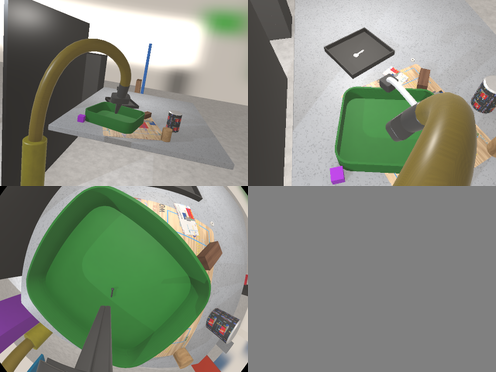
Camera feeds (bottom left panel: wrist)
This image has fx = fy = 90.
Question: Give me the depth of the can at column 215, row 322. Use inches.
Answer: About 5.8 in.

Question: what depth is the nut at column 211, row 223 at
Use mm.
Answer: Roughly 145 mm from the viewpoint.

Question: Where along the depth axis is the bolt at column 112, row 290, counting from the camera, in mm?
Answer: I'd say 164 mm.

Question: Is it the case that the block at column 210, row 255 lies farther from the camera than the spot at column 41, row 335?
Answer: Nope.

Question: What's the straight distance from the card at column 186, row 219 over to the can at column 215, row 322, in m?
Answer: It comes to 0.283 m.

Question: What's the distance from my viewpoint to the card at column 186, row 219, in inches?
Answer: Estimated at 6.0 in.

